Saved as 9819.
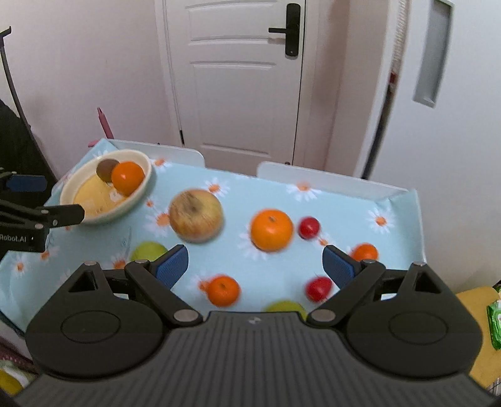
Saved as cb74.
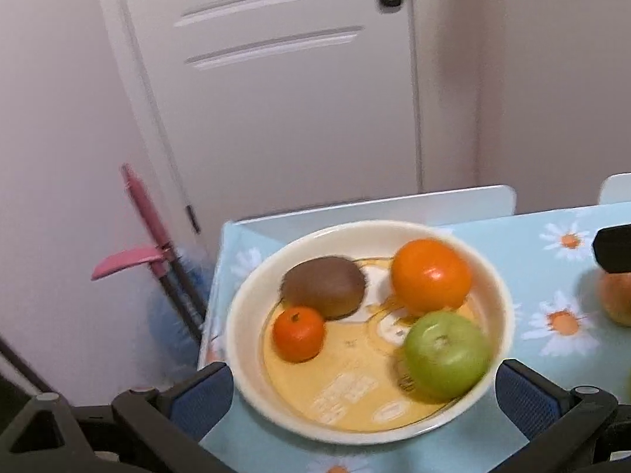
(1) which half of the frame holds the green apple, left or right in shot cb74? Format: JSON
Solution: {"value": "right"}
